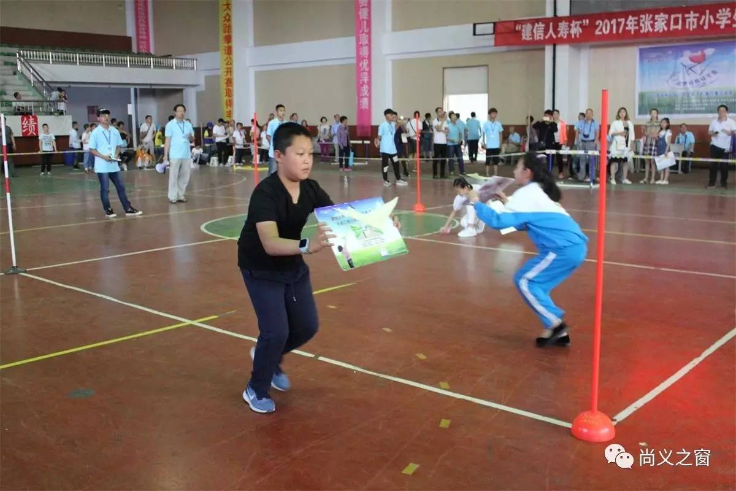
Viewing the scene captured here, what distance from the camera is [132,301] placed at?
763cm

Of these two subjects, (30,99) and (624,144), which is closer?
(624,144)

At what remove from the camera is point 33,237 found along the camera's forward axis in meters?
11.6

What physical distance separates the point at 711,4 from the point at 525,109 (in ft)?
22.6

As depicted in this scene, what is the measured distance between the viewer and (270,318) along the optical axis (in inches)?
178

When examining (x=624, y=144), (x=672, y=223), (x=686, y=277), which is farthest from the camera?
(x=624, y=144)

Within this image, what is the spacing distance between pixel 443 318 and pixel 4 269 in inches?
228

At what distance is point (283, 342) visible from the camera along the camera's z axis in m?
4.59

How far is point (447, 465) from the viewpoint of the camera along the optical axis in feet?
13.2

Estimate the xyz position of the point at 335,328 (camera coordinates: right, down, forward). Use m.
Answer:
(-0.30, 0.75, 6.62)

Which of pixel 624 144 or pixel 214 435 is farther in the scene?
pixel 624 144

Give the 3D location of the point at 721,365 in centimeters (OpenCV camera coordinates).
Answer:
(266, 90, 551)

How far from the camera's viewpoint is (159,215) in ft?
46.4

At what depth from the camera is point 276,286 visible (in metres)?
4.54

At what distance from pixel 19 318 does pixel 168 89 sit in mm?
34348

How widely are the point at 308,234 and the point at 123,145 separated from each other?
5255mm

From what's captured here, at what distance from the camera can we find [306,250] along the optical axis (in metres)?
4.10

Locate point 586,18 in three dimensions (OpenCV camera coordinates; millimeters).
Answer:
(6931, -7223, 23266)

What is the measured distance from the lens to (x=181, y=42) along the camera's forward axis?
38.2 m

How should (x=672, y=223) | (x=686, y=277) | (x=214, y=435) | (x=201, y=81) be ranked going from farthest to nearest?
(x=201, y=81)
(x=672, y=223)
(x=686, y=277)
(x=214, y=435)

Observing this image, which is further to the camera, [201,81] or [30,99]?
[201,81]

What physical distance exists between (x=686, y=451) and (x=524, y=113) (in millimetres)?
23034

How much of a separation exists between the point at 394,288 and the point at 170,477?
4414mm
